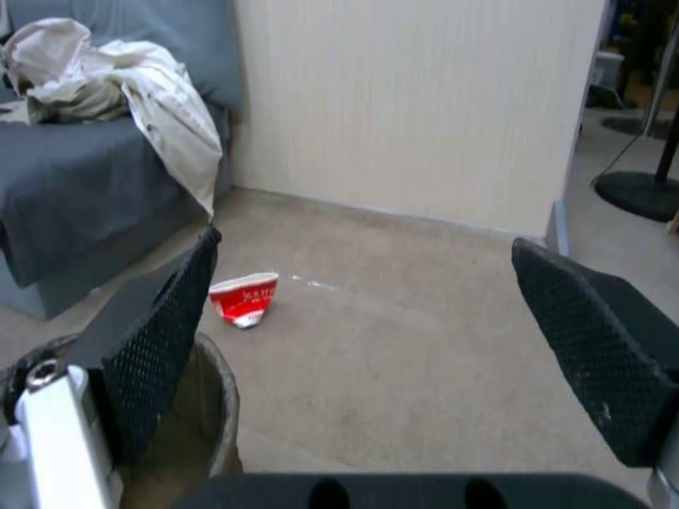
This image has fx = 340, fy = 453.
The point at column 520, row 355 and the point at column 366, row 199 differ in depth, and the closer of them is the point at column 520, row 355.
Between the point at column 283, row 106 and the point at column 426, row 254, the object deeper in the scene is the point at column 283, row 106.
The distance between the lens and the point at column 346, row 235 is 1173 mm.
